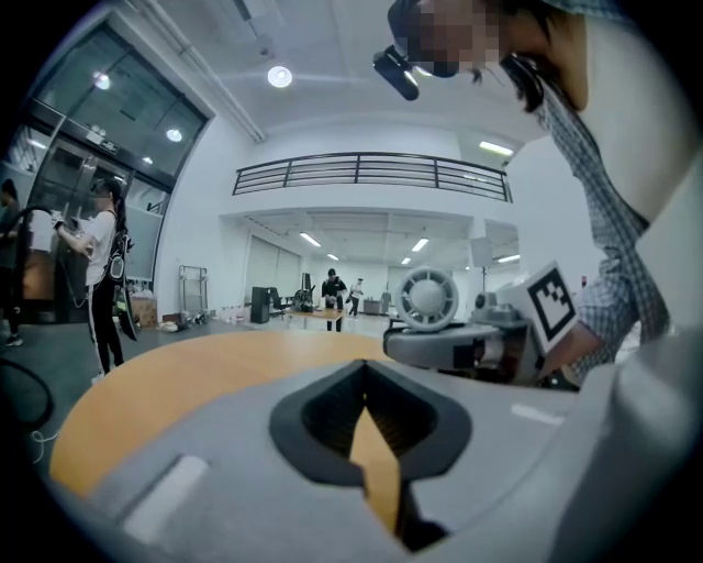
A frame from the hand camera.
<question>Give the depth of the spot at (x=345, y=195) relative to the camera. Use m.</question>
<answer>2.21 m.</answer>
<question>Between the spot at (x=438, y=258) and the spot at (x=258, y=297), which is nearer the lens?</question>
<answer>The spot at (x=258, y=297).</answer>
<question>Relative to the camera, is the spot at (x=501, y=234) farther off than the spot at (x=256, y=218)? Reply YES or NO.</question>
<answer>NO.</answer>
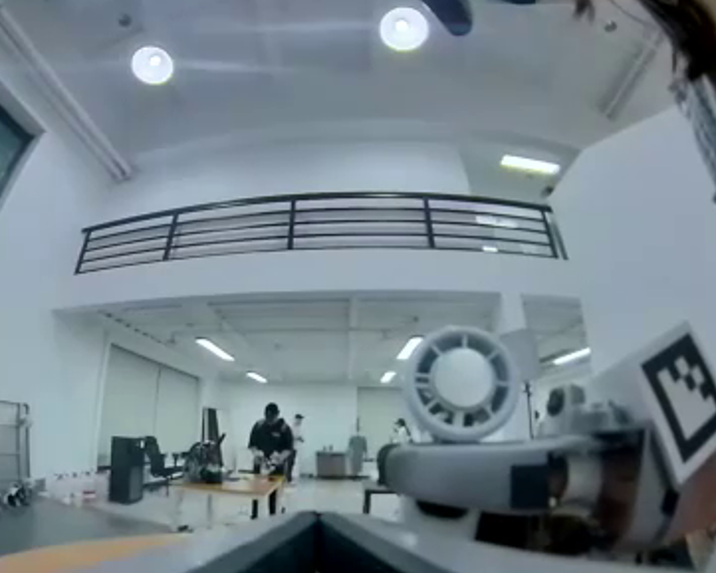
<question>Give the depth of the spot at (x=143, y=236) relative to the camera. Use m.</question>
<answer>2.79 m.</answer>
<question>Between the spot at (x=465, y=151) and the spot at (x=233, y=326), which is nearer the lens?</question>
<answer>The spot at (x=233, y=326).</answer>
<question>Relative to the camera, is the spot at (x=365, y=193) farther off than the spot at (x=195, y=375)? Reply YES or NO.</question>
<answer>NO.</answer>
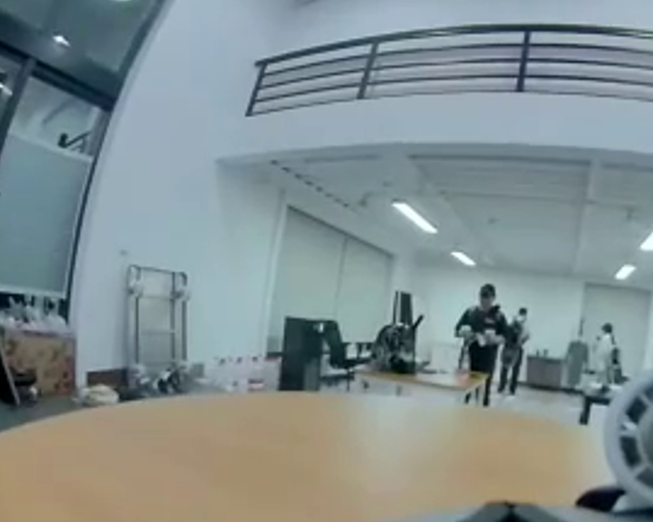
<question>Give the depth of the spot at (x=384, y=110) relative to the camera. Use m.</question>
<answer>2.66 m.</answer>
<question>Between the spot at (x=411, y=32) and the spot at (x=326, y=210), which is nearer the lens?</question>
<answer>The spot at (x=411, y=32).</answer>
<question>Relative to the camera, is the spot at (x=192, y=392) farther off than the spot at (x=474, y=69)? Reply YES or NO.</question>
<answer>YES.</answer>
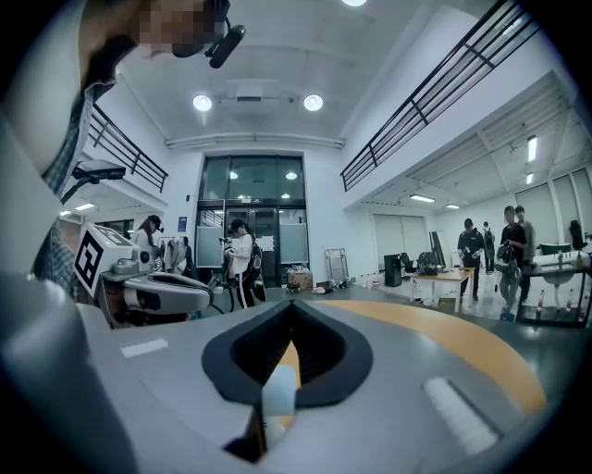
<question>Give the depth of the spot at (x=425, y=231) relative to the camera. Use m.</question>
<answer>3.87 m.</answer>
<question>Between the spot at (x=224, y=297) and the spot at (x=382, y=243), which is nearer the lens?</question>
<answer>The spot at (x=224, y=297).</answer>
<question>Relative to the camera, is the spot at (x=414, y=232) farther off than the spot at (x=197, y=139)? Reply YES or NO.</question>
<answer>YES.</answer>
